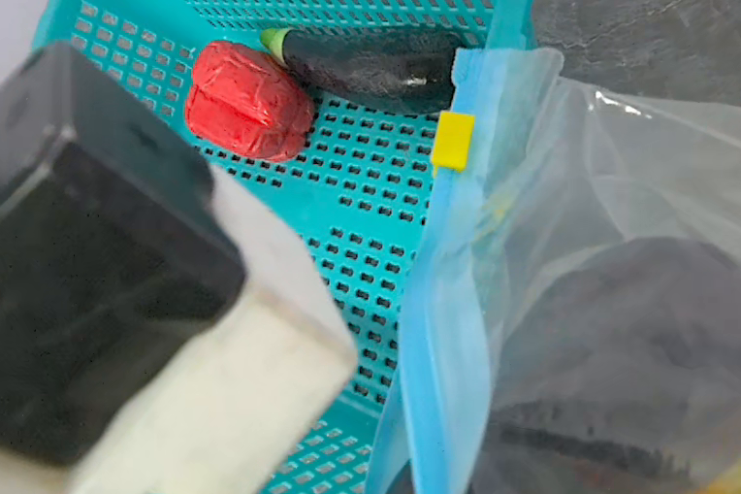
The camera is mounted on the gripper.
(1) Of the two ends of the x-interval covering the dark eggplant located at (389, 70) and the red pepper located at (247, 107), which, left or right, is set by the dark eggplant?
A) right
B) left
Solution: A) right
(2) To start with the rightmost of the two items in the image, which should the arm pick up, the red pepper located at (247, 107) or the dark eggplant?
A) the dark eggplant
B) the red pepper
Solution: A) the dark eggplant
